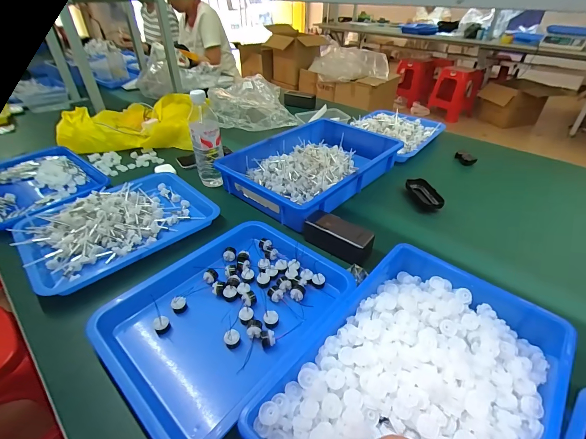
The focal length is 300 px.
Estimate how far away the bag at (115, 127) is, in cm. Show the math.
Endpoints: (55, 129), (188, 124)
Physical span ≈ 46.4 cm
Span in pixels = sqrt((188 - 55)^2 + (129 - 124)^2) = 133 px
Distance from the camera = focal length * physical span / span in pixels = 300 * 46.4 / 133 = 104.7 cm
